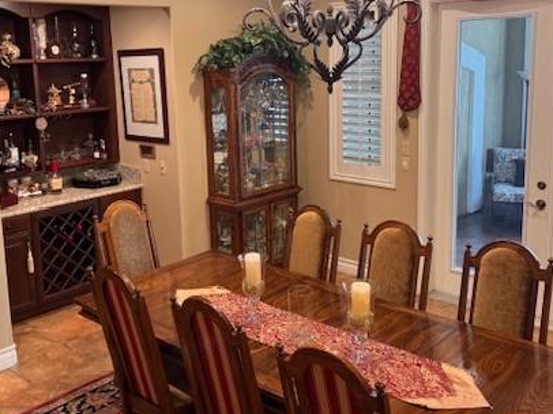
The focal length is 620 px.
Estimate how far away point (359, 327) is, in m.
2.324
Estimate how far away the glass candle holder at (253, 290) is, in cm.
272.3
